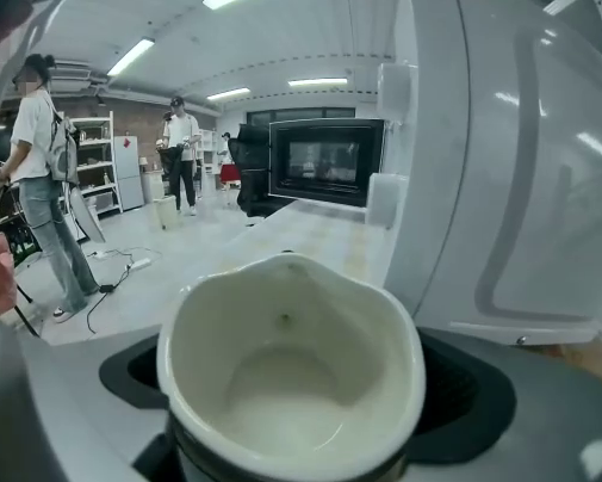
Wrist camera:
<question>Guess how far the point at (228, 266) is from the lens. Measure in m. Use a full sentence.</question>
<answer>Looking through the camera, the point at (228, 266) is about 0.21 m away.</answer>
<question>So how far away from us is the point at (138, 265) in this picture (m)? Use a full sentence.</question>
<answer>The point at (138, 265) sits 1.26 m from the camera.</answer>
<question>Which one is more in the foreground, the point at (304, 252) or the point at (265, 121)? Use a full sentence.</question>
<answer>Looking at the point at (304, 252) and the point at (265, 121), what sits nearer the lens is the point at (304, 252).</answer>
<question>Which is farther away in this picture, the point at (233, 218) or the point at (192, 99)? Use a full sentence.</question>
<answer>As for the point at (233, 218) and the point at (192, 99), the farther away is the point at (192, 99).</answer>
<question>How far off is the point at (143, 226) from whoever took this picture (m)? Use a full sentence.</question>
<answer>The camera depth at the point at (143, 226) is 2.11 m.</answer>
